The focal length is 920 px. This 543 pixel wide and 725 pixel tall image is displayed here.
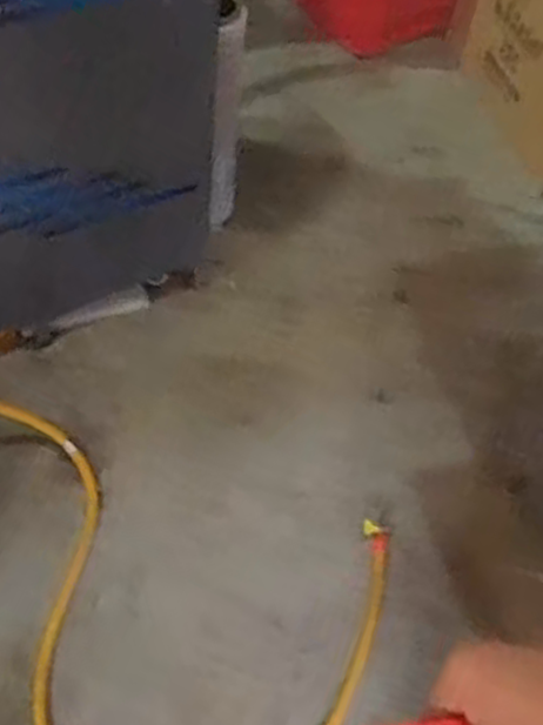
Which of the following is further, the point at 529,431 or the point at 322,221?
the point at 322,221

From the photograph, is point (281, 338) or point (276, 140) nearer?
point (281, 338)

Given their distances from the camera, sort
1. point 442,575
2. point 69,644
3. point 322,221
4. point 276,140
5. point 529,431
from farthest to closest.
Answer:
point 276,140
point 322,221
point 529,431
point 442,575
point 69,644

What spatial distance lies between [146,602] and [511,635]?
2.016 ft

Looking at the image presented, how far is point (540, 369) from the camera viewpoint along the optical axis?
187.0 cm

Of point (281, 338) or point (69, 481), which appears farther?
point (281, 338)

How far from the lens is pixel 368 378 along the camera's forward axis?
1855mm

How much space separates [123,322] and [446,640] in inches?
32.95

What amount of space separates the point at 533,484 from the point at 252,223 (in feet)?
2.837

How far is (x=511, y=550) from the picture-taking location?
1.657 m

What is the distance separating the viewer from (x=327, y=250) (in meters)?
2.013

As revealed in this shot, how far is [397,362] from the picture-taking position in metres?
1.900

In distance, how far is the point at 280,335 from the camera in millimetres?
1925

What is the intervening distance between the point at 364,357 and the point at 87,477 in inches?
24.60

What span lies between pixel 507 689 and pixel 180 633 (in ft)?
3.564

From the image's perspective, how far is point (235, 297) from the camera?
1925 millimetres

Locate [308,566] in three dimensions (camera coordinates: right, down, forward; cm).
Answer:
(6.1, 34.1, 160.0)

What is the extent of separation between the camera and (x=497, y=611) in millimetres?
1619

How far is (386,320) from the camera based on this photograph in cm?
195.2

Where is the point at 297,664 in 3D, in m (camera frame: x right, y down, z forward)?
(0.041, 0.485, 1.557)

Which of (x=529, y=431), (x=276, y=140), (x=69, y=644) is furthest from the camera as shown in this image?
(x=276, y=140)

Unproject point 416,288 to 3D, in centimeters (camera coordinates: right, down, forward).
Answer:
(31.5, -16.4, 200.7)

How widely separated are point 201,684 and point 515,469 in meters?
0.690
